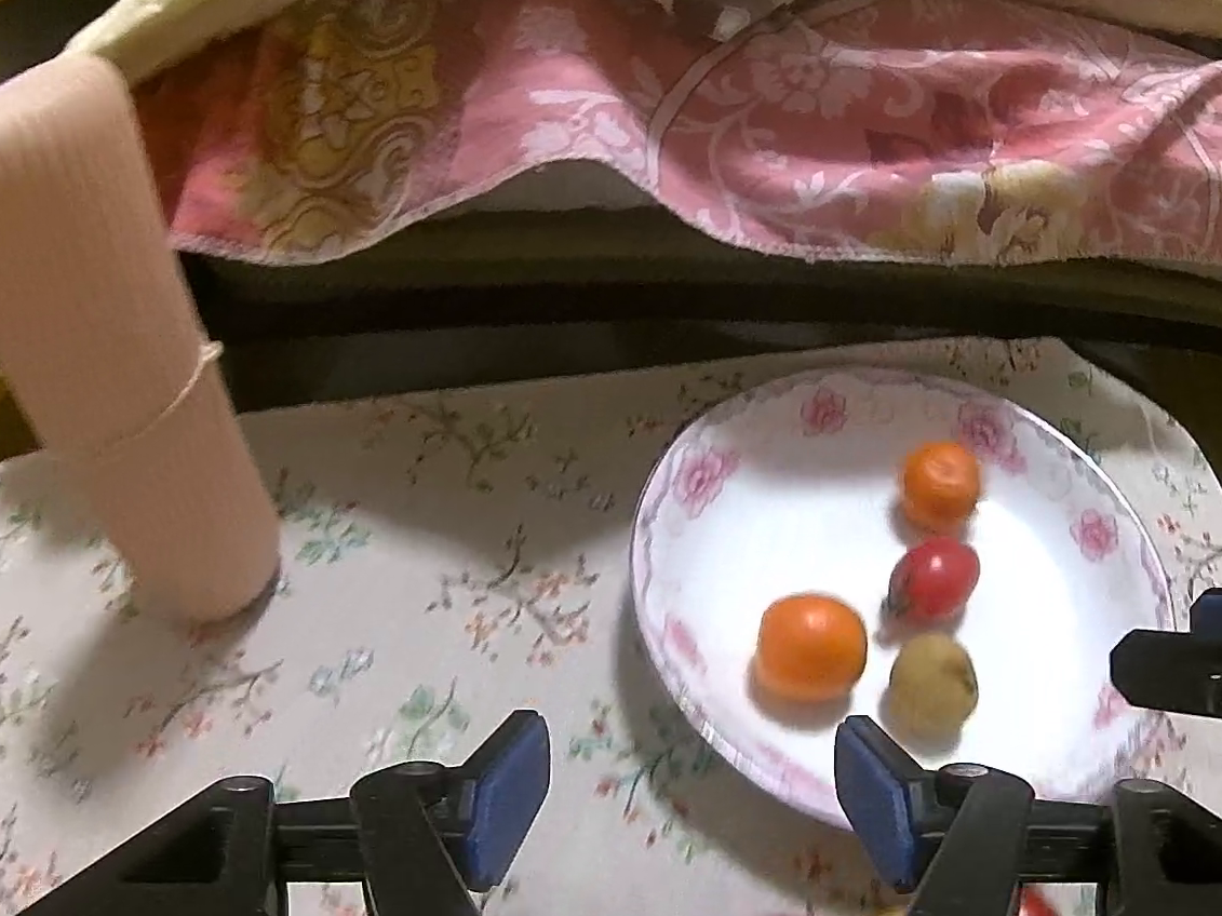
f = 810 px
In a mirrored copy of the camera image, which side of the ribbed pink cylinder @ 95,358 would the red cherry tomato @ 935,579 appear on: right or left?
Left
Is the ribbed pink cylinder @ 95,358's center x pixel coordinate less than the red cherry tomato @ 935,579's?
Yes
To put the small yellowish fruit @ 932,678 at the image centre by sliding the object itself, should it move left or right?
Left
